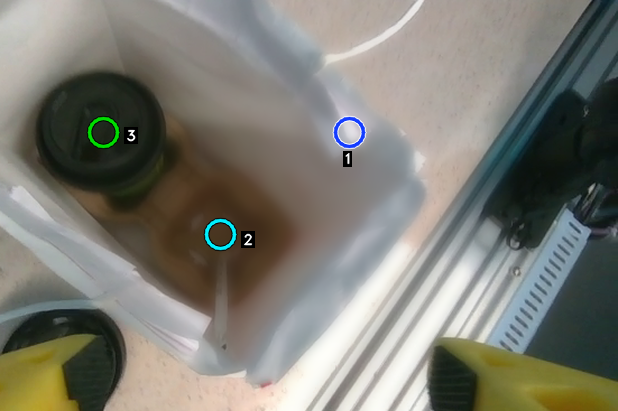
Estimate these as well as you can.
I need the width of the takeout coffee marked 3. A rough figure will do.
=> about 9 cm
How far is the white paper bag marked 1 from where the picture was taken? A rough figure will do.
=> about 19 cm
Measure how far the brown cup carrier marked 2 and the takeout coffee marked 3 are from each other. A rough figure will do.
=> about 16 cm
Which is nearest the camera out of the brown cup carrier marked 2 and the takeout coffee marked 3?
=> the takeout coffee
